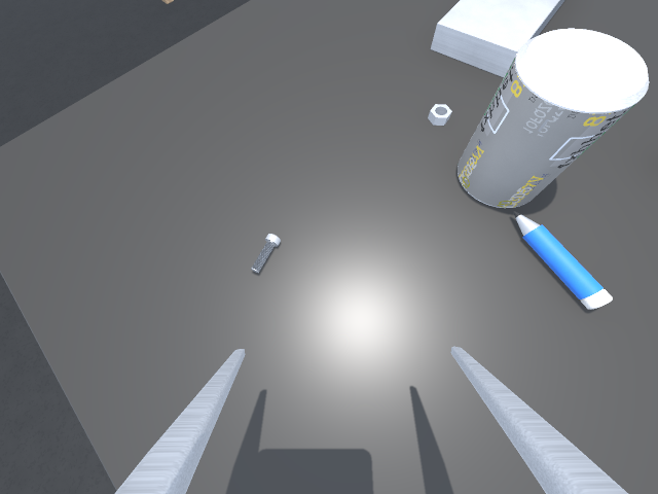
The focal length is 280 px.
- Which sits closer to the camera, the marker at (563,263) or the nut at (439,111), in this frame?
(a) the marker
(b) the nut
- (a)
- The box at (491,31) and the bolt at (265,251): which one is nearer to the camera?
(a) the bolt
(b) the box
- (a)
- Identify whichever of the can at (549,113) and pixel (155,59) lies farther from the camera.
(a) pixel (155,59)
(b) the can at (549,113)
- (a)
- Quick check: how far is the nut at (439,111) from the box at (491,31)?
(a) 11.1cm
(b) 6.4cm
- (a)
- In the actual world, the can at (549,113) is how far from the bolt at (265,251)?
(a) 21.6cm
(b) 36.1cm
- (a)
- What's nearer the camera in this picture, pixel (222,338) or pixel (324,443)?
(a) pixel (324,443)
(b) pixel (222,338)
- (a)
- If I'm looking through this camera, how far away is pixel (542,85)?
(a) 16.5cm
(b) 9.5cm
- (a)
